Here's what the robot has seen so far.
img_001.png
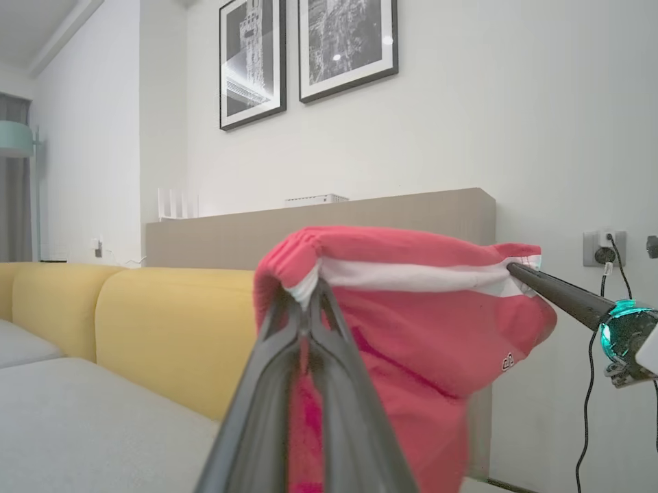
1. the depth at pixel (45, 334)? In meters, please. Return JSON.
{"result_m": 1.51}
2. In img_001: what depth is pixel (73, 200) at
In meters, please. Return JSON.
{"result_m": 2.11}
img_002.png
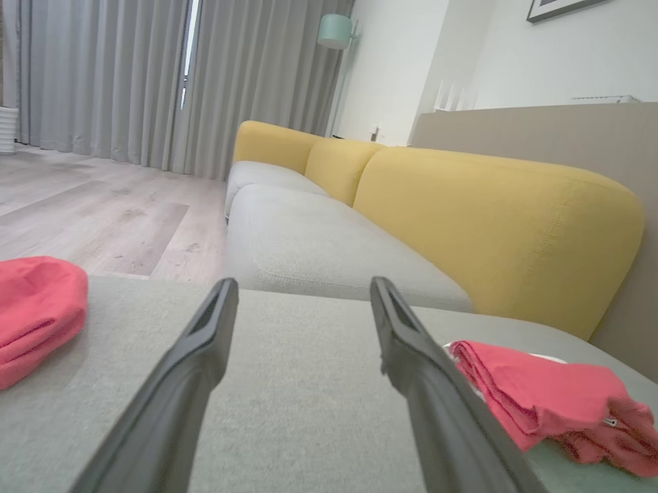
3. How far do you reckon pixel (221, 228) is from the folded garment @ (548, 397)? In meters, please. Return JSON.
{"result_m": 1.88}
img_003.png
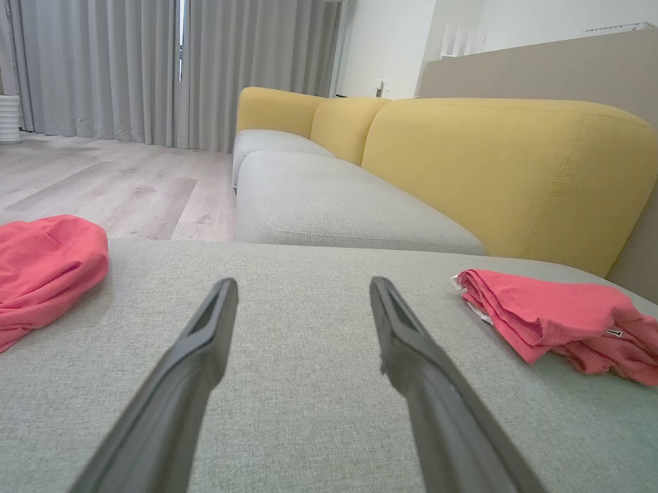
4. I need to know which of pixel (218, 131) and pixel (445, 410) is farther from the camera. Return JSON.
{"result": "pixel (218, 131)"}
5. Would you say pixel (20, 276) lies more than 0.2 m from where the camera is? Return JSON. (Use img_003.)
{"result": true}
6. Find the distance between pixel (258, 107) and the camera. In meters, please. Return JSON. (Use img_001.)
{"result_m": 1.50}
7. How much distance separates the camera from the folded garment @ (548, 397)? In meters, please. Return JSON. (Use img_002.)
{"result_m": 0.29}
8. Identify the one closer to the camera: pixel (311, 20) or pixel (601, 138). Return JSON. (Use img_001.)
{"result": "pixel (601, 138)"}
